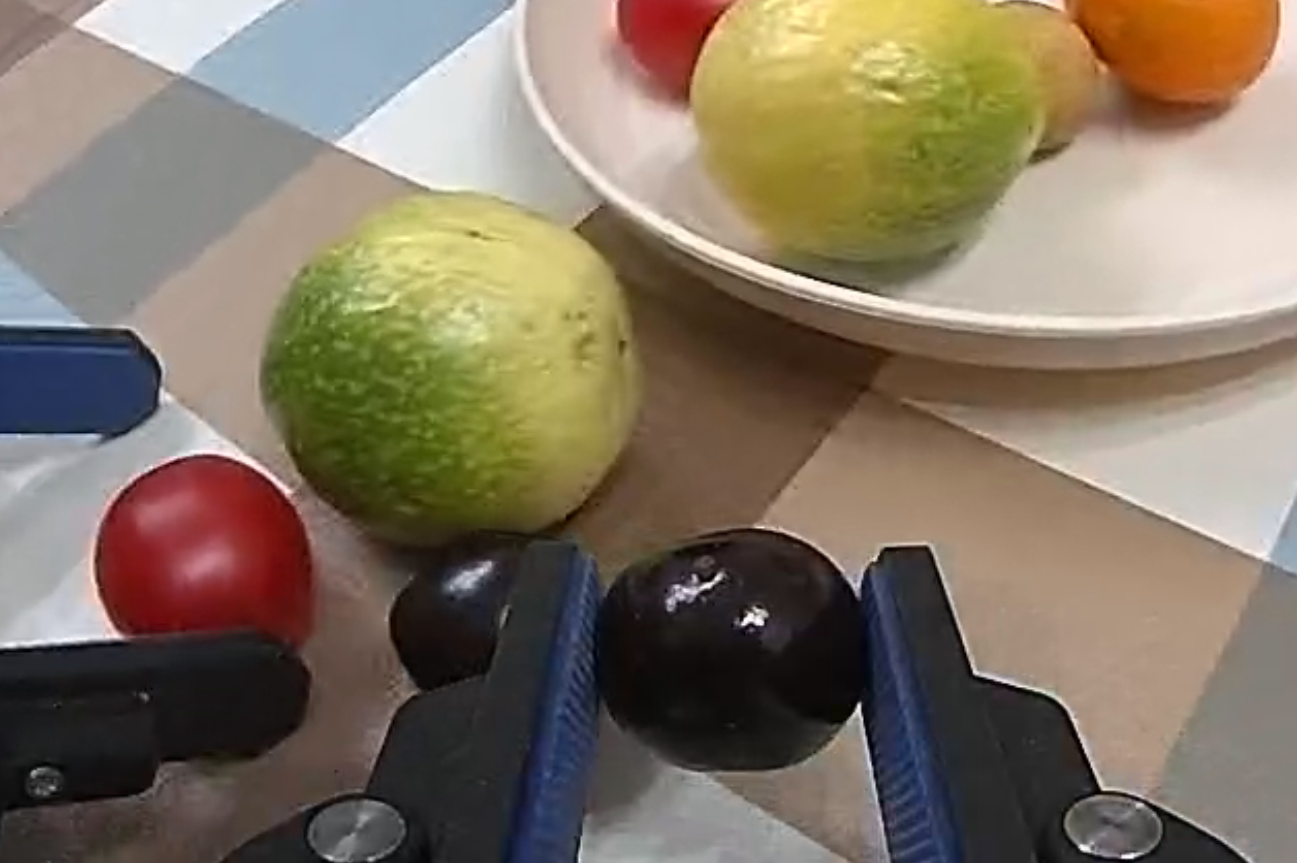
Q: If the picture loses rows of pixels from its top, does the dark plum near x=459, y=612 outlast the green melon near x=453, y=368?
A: yes
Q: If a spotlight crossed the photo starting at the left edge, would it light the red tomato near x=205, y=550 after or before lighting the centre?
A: before
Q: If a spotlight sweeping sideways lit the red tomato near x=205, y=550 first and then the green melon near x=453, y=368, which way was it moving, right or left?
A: right
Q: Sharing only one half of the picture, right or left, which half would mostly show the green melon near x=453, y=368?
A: left
